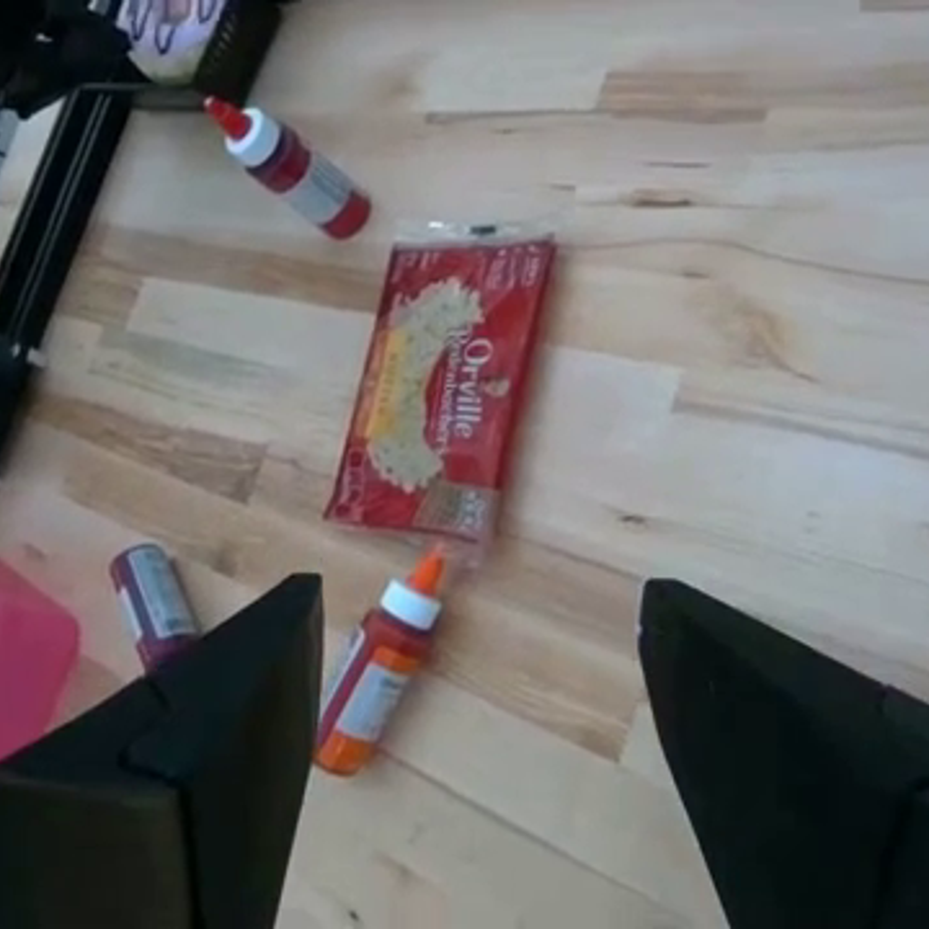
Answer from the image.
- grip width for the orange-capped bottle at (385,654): 32 mm
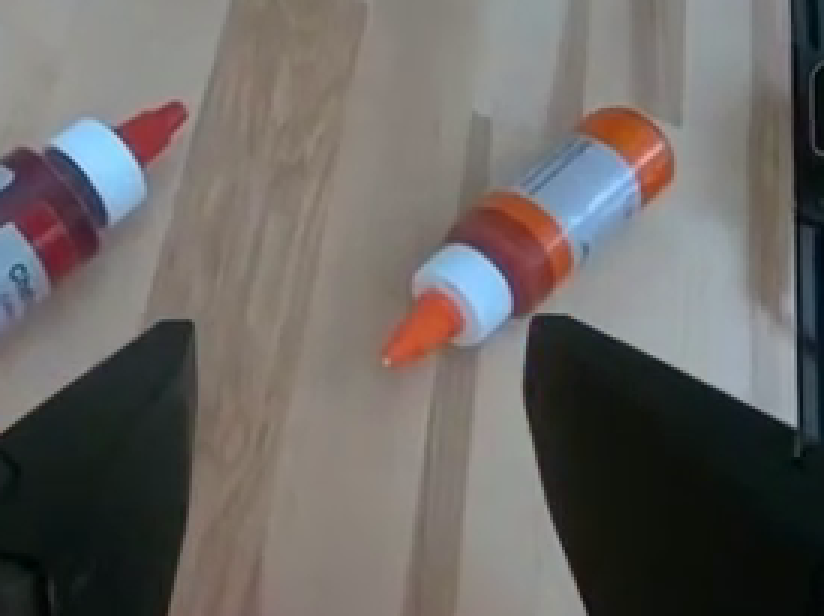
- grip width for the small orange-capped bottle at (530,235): 34 mm
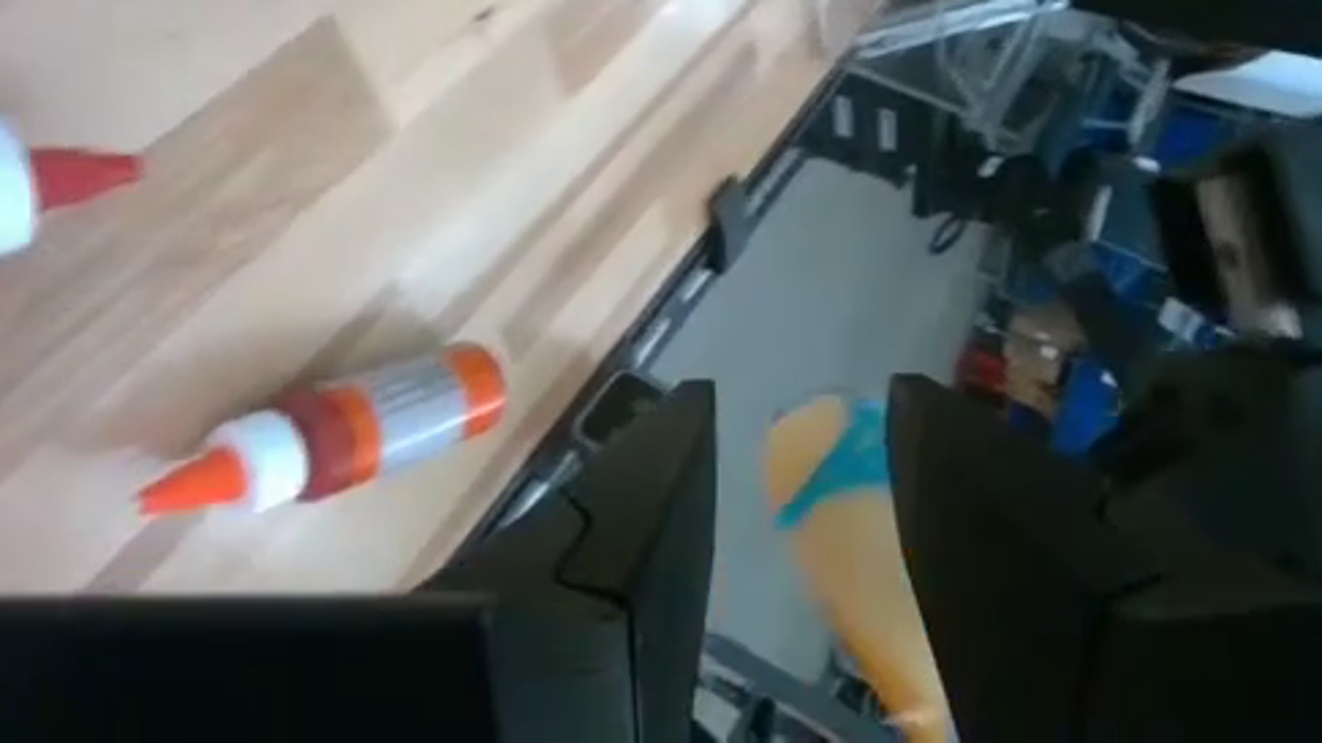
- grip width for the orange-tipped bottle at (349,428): 32 mm
